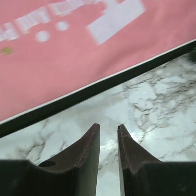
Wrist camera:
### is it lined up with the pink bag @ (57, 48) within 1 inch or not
no

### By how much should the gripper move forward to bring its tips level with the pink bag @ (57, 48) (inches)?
4.0 inches

